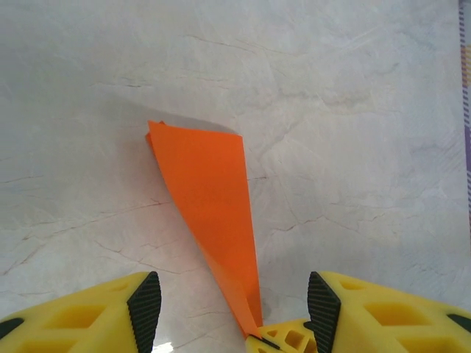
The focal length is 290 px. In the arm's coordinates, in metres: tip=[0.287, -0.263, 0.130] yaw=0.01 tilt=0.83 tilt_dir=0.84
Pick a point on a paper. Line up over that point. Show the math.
Paper: pixel (214, 191)
Where the gripper would land: (128, 250)
Offset right in the image: about 0.061 m
Offset up in the image: about 0.039 m
Image right, in the arm's axes = (cos(yaw), sin(yaw)) = (cos(0.01), sin(0.01)) = (1.000, 0.010)
Image up, in the arm's axes = (-sin(yaw), cos(yaw)) = (-0.010, 1.000)
Move = offset right * image right + offset up * image up = 0.061 * (1.000, 0.010) + 0.039 * (-0.010, 1.000) = (0.061, 0.040) m
New position = tip + move = (0.287, -0.263) + (0.061, 0.040) = (0.348, -0.223) m
Length of the move = sqrt(0.061^2 + 0.040^2) = 0.073 m
Lined up to begin with (within 0.02 m)? 0.073 >= 0.02, so no
